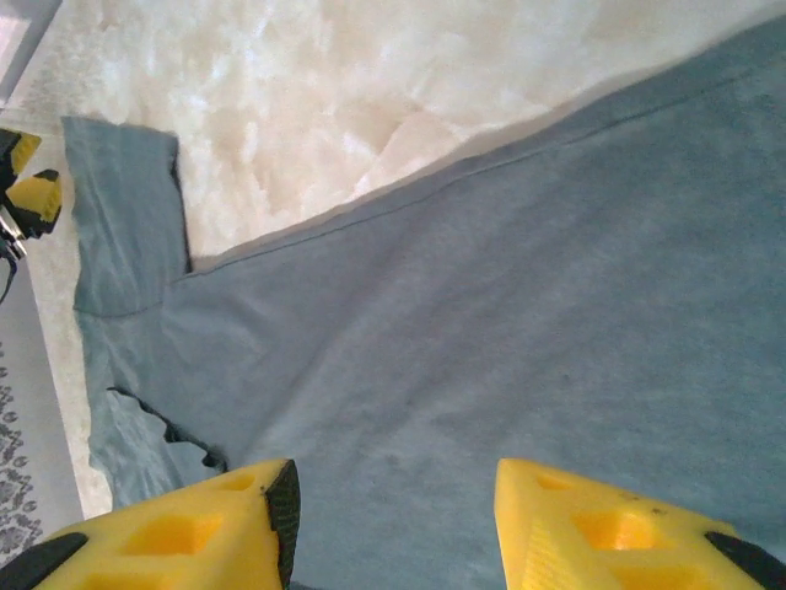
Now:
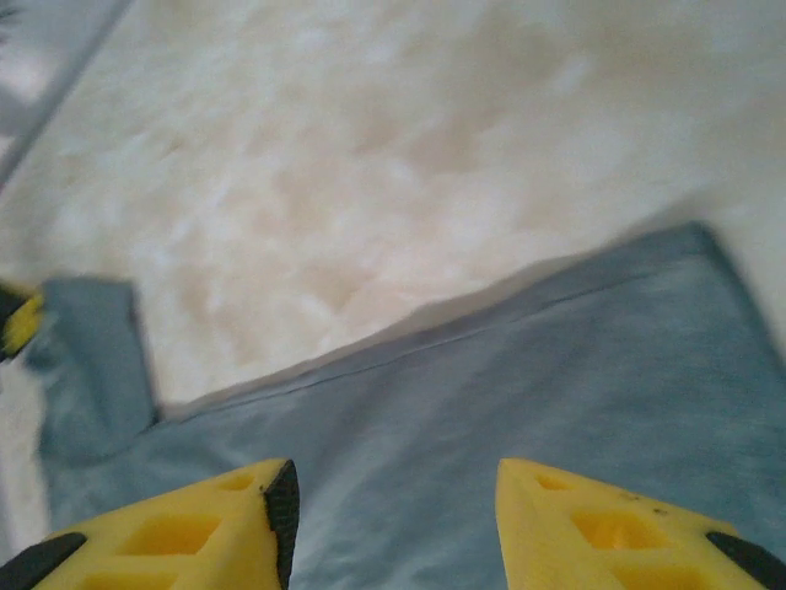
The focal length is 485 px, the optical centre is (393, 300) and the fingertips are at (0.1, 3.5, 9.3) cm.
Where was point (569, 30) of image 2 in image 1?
out of view
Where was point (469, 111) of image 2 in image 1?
out of view
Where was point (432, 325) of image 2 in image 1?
[480, 157]
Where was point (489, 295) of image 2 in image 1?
[547, 119]
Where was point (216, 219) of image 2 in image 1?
[256, 55]
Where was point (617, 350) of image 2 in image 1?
[687, 174]
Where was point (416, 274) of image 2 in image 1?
[469, 102]
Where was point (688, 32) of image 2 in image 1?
out of view
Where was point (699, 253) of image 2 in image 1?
out of view
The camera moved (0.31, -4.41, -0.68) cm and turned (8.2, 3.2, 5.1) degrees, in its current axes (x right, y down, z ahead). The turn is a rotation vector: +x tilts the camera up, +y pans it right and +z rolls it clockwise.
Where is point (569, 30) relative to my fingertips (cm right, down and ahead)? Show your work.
Match in image 1: out of view, so can't triangulate
Estimated depth ≈ 17.5 cm
Right of the camera ≈ 6.4 cm
Down from the camera ≈ -9.9 cm
Offset = (right, down, depth) - fingertips = (6.4, -9.9, 17.5) - (0.1, 3.5, 9.3) = (6.3, -13.4, 8.2) cm
Between the fingers? no
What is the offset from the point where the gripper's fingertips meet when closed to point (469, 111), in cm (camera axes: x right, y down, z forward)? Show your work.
Match in image 1: out of view, so can't triangulate
Estimated depth ≈ 20.0 cm
Right of the camera = (x - centre x) * depth / focal length = (469 - 393) * 20.0 / 485 = 3.1 cm
Down from the camera = (y - centre y) * depth / focal length = (111 - 300) * 20.0 / 485 = -7.8 cm
Offset = (right, down, depth) - fingertips = (3.1, -7.8, 20.0) - (0.1, 3.5, 9.3) = (3.0, -11.3, 10.7) cm
Between the fingers? no
